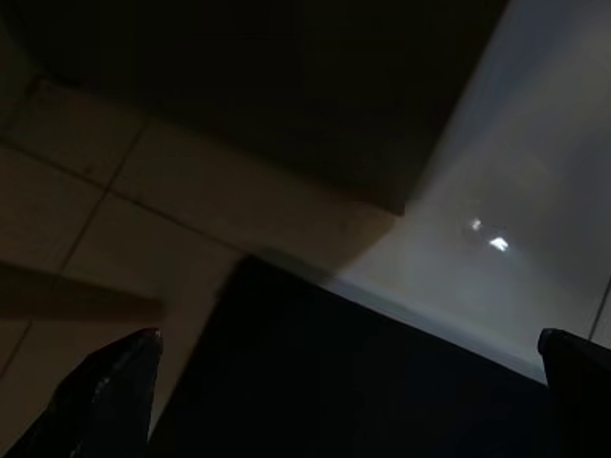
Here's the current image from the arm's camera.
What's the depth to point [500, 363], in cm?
roughly 67.5 centimeters
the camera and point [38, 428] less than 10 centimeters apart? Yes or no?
yes
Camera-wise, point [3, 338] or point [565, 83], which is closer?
point [3, 338]
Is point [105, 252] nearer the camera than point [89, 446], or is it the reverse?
point [89, 446]
